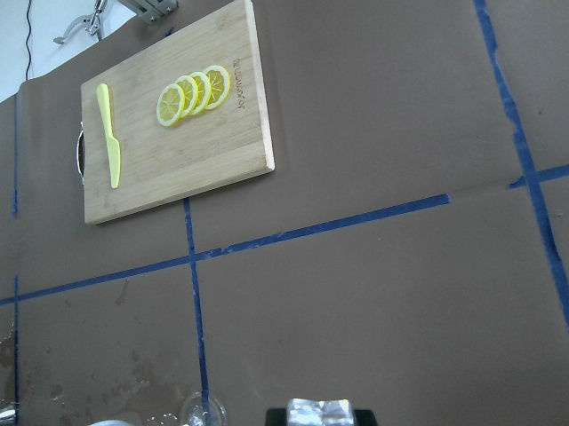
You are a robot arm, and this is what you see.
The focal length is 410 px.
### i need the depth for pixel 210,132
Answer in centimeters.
53.4

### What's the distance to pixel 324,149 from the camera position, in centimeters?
47.2

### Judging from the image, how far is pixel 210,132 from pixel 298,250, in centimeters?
19.6

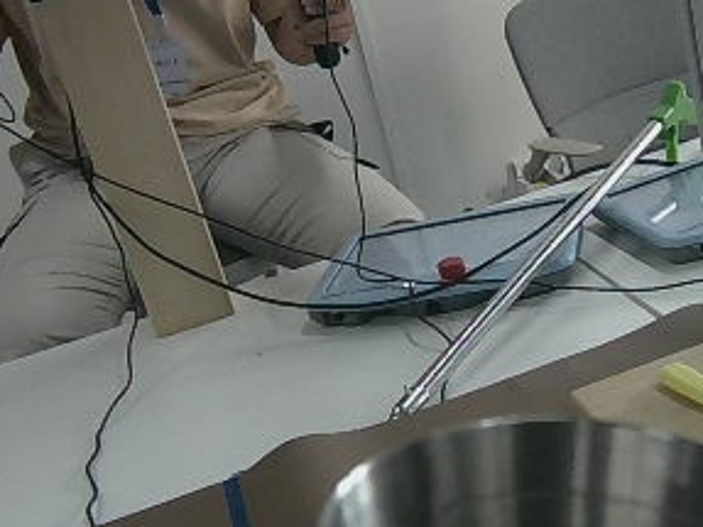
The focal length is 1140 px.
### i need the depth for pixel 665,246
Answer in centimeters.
114.1

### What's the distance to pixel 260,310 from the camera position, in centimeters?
135.3

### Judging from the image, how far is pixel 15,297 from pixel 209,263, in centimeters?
31.7

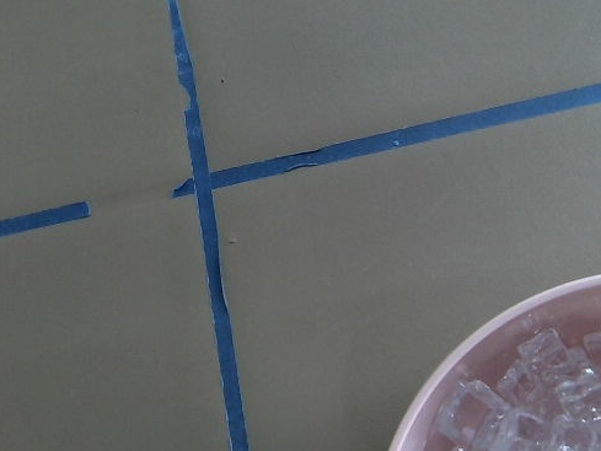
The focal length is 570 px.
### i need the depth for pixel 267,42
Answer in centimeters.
33.9

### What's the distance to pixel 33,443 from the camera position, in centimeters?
33.5

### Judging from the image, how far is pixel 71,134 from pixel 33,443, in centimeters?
18.4

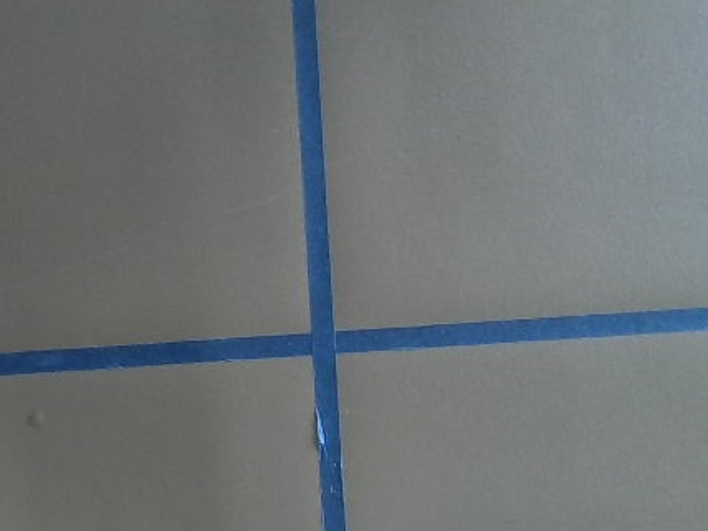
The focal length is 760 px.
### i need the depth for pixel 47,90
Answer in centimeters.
33.2

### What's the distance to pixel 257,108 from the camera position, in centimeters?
33.8

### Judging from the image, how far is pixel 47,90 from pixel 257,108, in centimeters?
9.4

